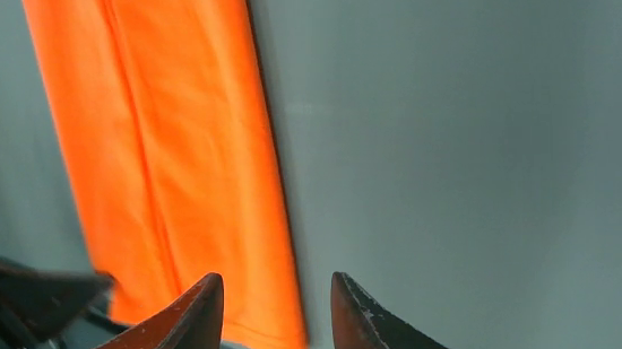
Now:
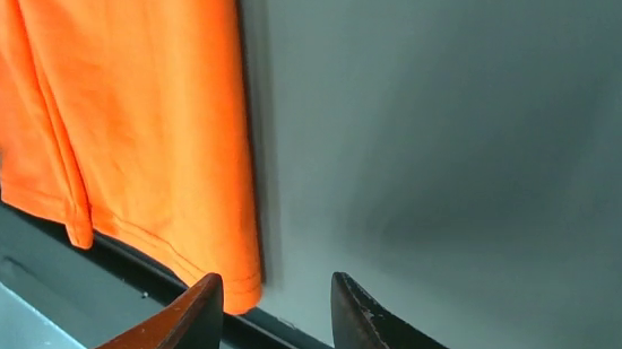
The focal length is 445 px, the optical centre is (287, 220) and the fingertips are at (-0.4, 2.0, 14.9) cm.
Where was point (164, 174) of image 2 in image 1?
[239, 278]
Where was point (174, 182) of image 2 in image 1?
[246, 280]
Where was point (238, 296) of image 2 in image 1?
out of view
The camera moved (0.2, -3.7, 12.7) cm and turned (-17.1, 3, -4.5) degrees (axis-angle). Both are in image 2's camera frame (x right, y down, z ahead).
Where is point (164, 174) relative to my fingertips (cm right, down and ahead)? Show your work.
Same point in image 1: (239, 278)
Lens distortion: small
With the camera's turn undone = (239, 278) rotated by (17.1, -3, 4.5) degrees = (216, 139)
Shift in x = 216 - 164 = 52 px
Pixels from centre = 216 - 287 = -71 px
Depth = (focal length * move right - pixels from centre * move ahead) / shift = (445 * 0.2 - (-71) * 12.7) / 52 = (89 - (-901.7)) / 52 = 990.7 / 52 = 19.1 cm
Right of the camera = (x - centre x) * depth / focal length = (164 - 287) * 19.1 / 445 = -5.3 cm
Down from the camera = (y - centre y) * depth / focal length = (174 - 220) * 19.1 / 445 = -2.0 cm
Offset = (right, down, depth) - fingertips = (-5.3, -2.0, 19.1) - (-0.4, 2.0, 14.9) = (-4.9, -4.0, 4.2) cm
Between the fingers? no
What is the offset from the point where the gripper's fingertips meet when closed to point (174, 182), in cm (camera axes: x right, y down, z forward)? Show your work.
Same point in image 1: (246, 280)
Lens distortion: small
With the camera's turn undone = (246, 280) rotated by (17.1, -3, 4.5) degrees = (223, 142)
Shift in x = 223 - 174 = 49 px
Pixels from centre = 223 - 287 = -64 px
Depth = (focal length * move right - pixels from centre * move ahead) / shift = (445 * 0.2 - (-64) * 12.7) / 49 = (89 - (-812.8)) / 49 = 901.8 / 49 = 18.4 cm
Right of the camera = (x - centre x) * depth / focal length = (174 - 287) * 18.4 / 445 = -4.7 cm
Down from the camera = (y - centre y) * depth / focal length = (182 - 220) * 18.4 / 445 = -1.6 cm
Offset = (right, down, depth) - fingertips = (-4.7, -1.6, 18.4) - (-0.4, 2.0, 14.9) = (-4.3, -3.6, 3.5) cm
Between the fingers? no
